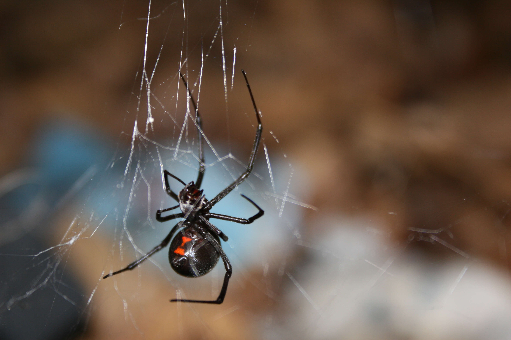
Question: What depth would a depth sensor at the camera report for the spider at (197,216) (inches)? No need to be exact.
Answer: ~2 inches

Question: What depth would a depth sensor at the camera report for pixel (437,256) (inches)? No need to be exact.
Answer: ~3 inches

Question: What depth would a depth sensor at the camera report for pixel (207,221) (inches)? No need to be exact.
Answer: ~2 inches

